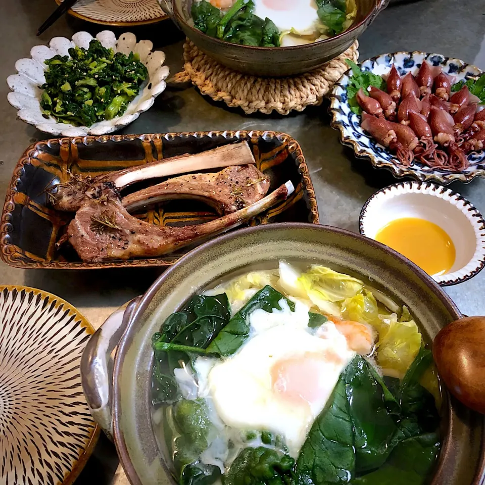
(1) Could you tell me whether the poached egg at (277,375) would fit into a gap 0.04 meters wide? (Y/N)
Solution: N
(2) How long is the white scalloped bowl at (61,45) in reality? Answer in m. Round it.
Solution: 0.15 meters
(3) Could you figure out which of the white scalloped bowl at (61,45) and the poached egg at (277,375) is farther away?
Solution: the white scalloped bowl
(4) the depth at the woven straw trivet at (261,87)? Answer in m. Round it.
Solution: 0.56 meters
